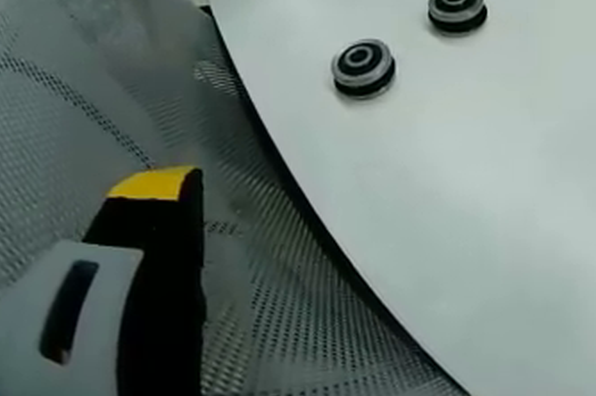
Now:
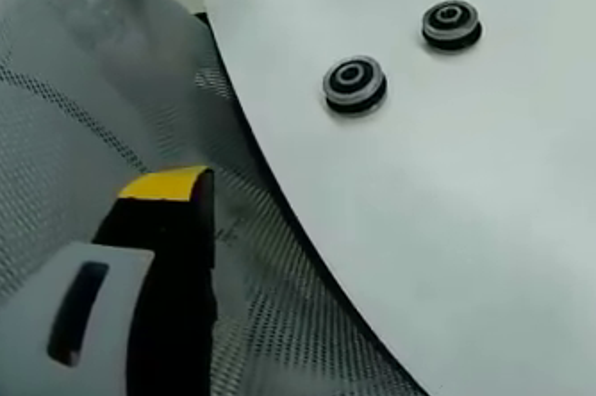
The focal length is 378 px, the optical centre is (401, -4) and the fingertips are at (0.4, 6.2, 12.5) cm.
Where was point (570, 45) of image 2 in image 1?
[573, 29]
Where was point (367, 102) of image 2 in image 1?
[376, 84]
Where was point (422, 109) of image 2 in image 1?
[430, 92]
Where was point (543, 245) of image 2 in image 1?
[553, 234]
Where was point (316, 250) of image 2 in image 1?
[333, 238]
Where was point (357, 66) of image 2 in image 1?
[366, 49]
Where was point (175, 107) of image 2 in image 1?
[177, 101]
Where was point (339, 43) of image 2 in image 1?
[346, 28]
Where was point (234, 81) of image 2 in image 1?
[238, 69]
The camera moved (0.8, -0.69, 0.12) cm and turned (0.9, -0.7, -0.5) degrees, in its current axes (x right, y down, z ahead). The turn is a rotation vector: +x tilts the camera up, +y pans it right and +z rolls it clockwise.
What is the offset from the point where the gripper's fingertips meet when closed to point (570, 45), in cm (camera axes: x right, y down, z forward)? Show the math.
In image 1: (573, 29)
Lens distortion: too large to triangulate
Depth by eye ≈ 24.6 cm
Right of the camera ≈ 11.9 cm
Down from the camera ≈ 3.5 cm
Offset = (right, down, depth) − fingertips = (11.9, 3.5, 24.6) − (0.4, 6.2, 12.5) = (11.5, -2.7, 12.1) cm
Would closing now pinch that exact spot? no
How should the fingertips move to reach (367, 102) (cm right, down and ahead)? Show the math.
In image 1: (376, 84)
Lens distortion: small
With the camera's turn undone = (376, 84) rotated by (-0.9, 0.7, 0.5) degrees = (380, 90)
Parallax in x = 380 − 367 = 13 px
Pixels from centre = 380 − 401 = -21 px
Depth = (focal length × move right − pixels from centre × move ahead) / parallax = (378 × 0.8 − (-21) × 0.12) / 13 = (302.4 − (-2.52)) / 13 = 304.92 / 13 = 23.5 cm
Right of the camera ≈ -2.1 cm
Down from the camera ≈ 6.8 cm
Offset = (right, down, depth) − fingertips = (-2.1, 6.8, 23.5) − (0.4, 6.2, 12.5) = (-2.5, 0.6, 11.0) cm
Would closing now pinch that exact spot? no
